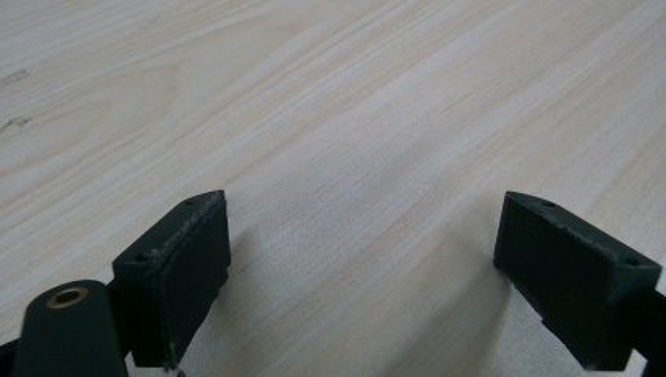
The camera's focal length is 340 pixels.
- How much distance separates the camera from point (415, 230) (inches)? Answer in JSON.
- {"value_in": 4.5}
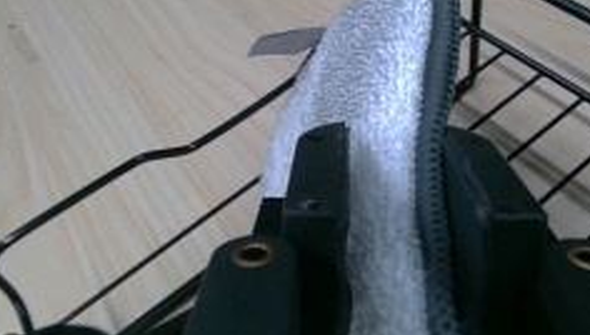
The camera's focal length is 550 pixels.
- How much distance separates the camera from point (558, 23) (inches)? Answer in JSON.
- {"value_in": 9.8}
